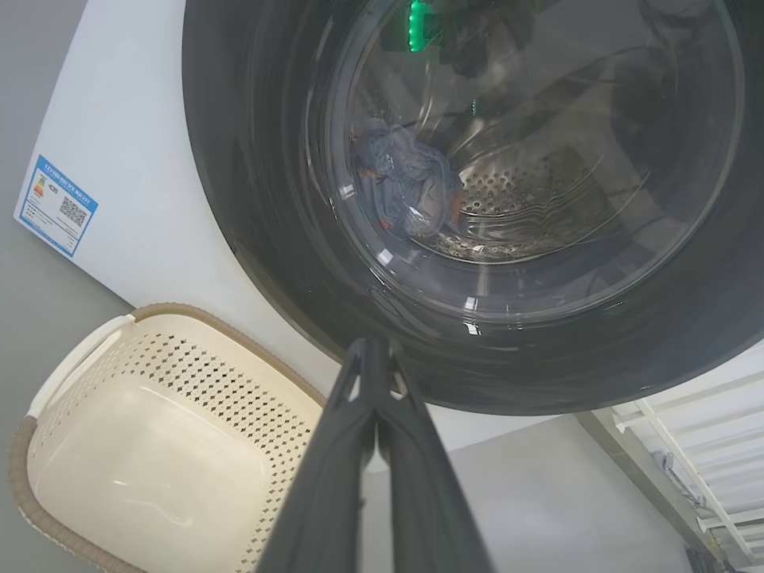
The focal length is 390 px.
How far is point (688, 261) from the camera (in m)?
0.31
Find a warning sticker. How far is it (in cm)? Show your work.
Location: (59, 208)
Edges: (29, 187), (86, 227)
Apparent span = √((86 - 29)² + (227 - 187)²) = 70 px
Real span ≈ 7.3 cm
Depth = focal length · real span / apparent span = 390 · 7.3 / 70 = 40.7 cm
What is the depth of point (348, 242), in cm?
37.6
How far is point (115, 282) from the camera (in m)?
0.47
